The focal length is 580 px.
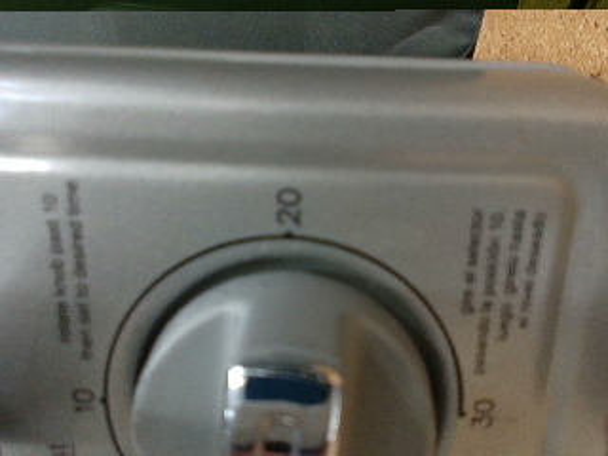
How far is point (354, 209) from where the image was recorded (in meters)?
0.064

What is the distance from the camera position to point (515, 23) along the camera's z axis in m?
0.265

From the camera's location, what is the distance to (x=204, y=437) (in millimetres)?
65

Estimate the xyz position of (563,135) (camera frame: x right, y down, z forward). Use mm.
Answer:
(27, -10, 63)

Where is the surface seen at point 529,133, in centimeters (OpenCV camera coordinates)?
(2.3, -1.0, 6.3)

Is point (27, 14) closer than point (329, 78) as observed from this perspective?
No

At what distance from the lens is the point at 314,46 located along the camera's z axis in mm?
330

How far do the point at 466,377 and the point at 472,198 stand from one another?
22mm

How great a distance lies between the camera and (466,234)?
0.065m

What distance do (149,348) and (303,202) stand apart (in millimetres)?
26

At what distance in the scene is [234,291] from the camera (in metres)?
0.065

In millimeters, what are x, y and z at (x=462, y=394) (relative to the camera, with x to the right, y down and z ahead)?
(18, 20, 71)

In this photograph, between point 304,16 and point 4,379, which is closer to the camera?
point 4,379

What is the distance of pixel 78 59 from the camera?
6.4 centimetres

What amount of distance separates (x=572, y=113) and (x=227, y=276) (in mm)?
42

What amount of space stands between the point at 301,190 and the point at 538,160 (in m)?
0.026

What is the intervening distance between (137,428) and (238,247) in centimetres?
2.3

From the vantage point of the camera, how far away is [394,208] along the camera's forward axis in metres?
0.064

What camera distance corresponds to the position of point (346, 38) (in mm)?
327
